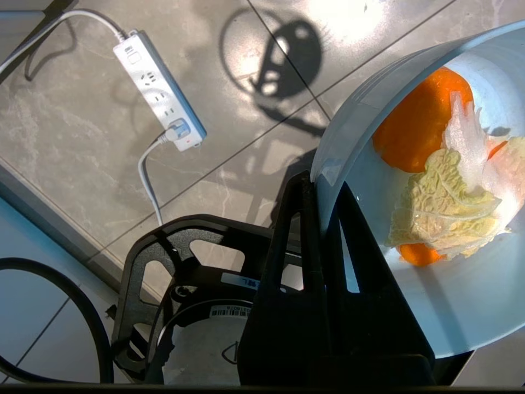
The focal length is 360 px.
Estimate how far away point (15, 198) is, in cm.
77.1
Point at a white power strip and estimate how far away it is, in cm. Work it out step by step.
Location: (135, 52)
Edges: (145, 100), (175, 81)
Apparent size = √((175 - 145)² + (100 - 81)²) = 36 px
Physical size ≈ 6.2 cm
Distance = focal length · physical size / apparent size = 360 · 6.2 / 36 = 62.0 cm
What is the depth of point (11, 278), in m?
0.65
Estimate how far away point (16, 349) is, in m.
0.59
